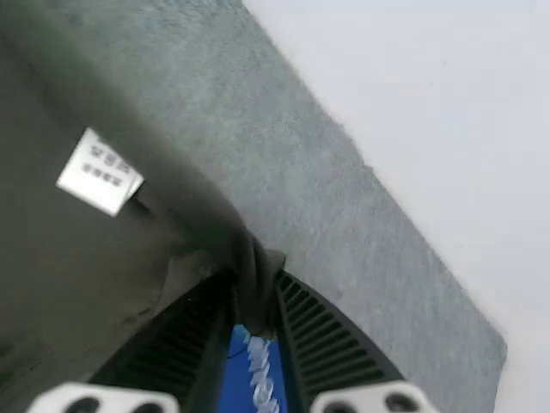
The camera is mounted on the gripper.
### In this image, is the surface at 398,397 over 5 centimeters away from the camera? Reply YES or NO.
YES

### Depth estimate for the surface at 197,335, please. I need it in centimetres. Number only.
9.7

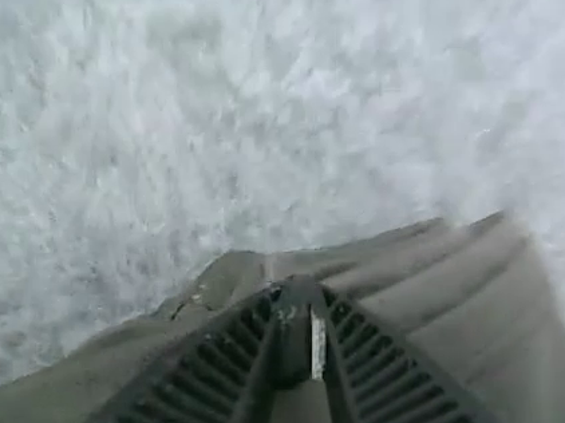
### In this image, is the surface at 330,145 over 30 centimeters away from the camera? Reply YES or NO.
NO

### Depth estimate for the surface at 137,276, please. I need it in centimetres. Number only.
15.7

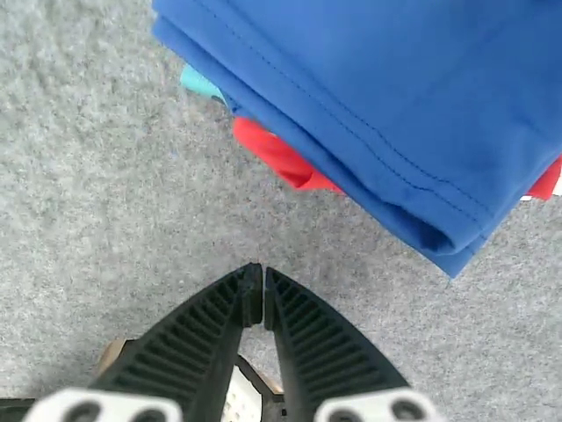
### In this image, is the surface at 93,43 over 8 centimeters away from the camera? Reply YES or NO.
YES

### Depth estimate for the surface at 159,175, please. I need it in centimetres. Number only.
22.1

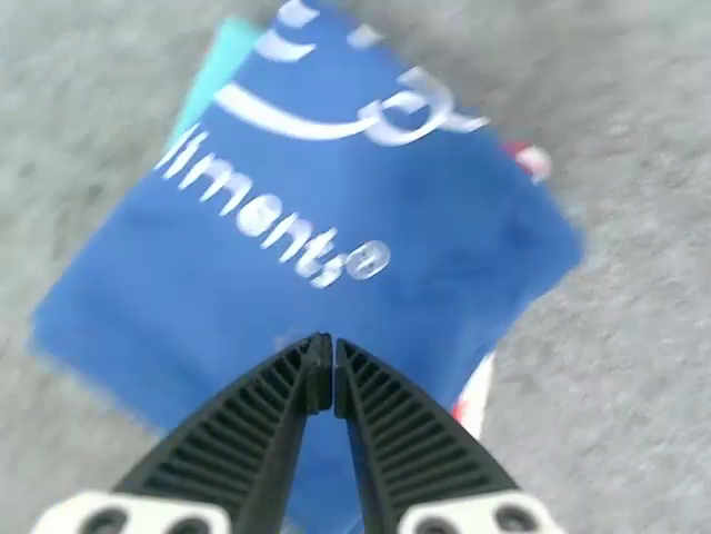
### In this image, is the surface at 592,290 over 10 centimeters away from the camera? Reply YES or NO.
YES

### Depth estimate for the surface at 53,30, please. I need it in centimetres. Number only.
21.9

